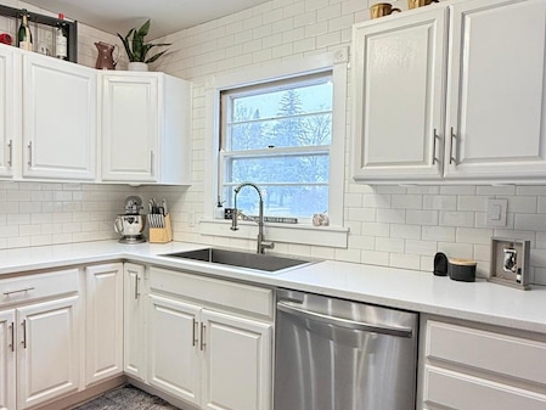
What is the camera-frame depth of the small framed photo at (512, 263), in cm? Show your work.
Opposite edges: (510, 239), (510, 286)
Physical span across the line of sight: about 21.4 cm
Span in the image = 286 - 239 = 47 px
Focal length: about 430 px
Depth = focal length * physical span / span in the image = 430 * 21.4 / 47 = 195.8 cm
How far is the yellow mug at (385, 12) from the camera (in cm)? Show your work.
Opposite edges: (369, 17), (400, 8)
Physical span across the line of sight: about 16.2 cm
Span in the image = sqrt((400 - 369)^2 + (17 - 8)^2) = 32 px
Depth = focal length * physical span / span in the image = 430 * 16.2 / 32 = 217.7 cm
